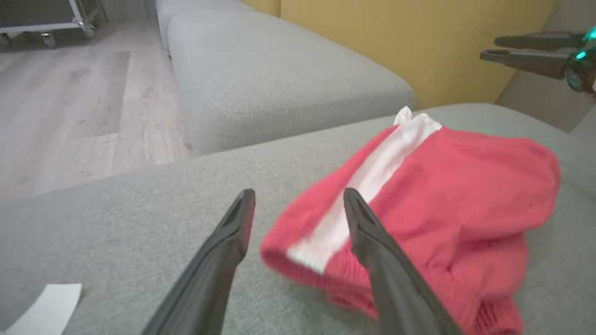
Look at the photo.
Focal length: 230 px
Question: How far does the garment @ 442,196 sit from the spot at pixel 369,35, in centimeters?
Answer: 77.3 cm.

Question: What depth would a depth sensor at the camera report for the garment @ 442,196, in centimeters?
Answer: 17.5 cm.

Question: Is the separation between the spot at pixel 261,299 and the camera under 7 cm?
Answer: No.

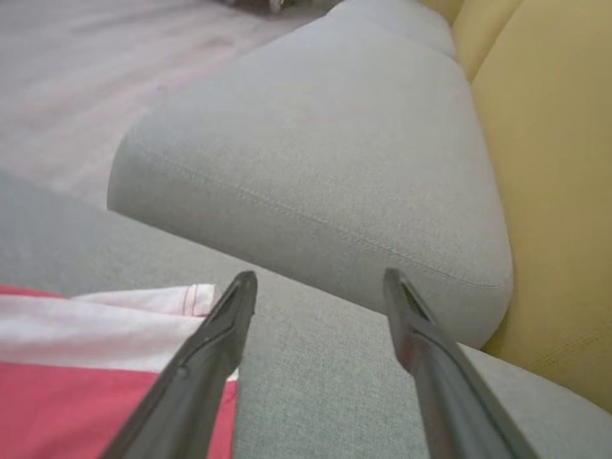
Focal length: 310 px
Question: How far does the spot at pixel 602,21 sit from the yellow backrest @ 609,159, in centimeters?
Answer: 34.0 cm.

Question: What depth would a depth sensor at the camera report for the yellow backrest @ 609,159, in centimeters?
Answer: 37.1 cm.

Question: Is the separation between the spot at pixel 546,96 and the camera under 88 cm?
Answer: Yes.

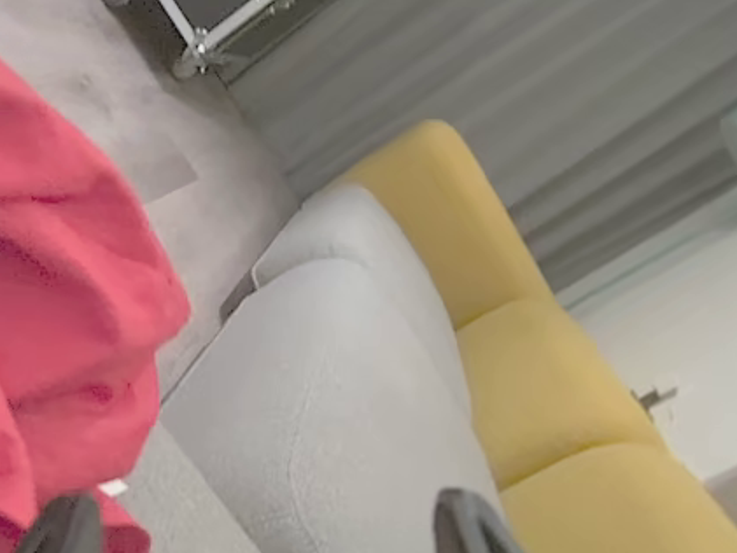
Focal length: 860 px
Question: How far does the spot at pixel 592,286 sit from the spot at pixel 294,247, in centimeters?
Answer: 198.7 cm.

Question: What depth would a depth sensor at the camera report for the spot at pixel 685,119, in centimeters?
Answer: 364.0 cm.

Question: Is the separation between the spot at pixel 627,548 and the camera under 100 cm?
Answer: No.

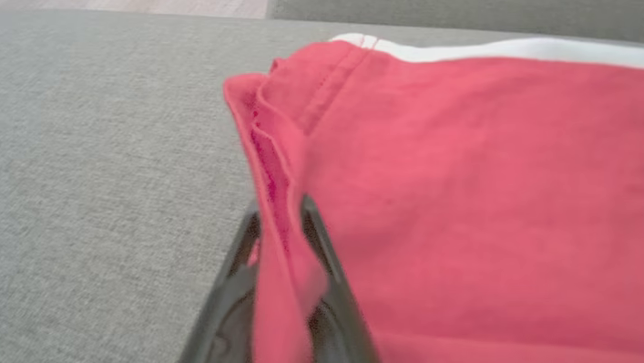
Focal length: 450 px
Question: How far does the spot at pixel 434,186 sit from the red shorts @ 557,173, in centimeters?
Answer: 4.2 cm.

Question: What depth would a depth sensor at the camera report for the red shorts @ 557,173, in centimeters?
Answer: 16.1 cm.

Question: Is the separation between the spot at pixel 46,129 and the camera under 10 cm?
Answer: No.

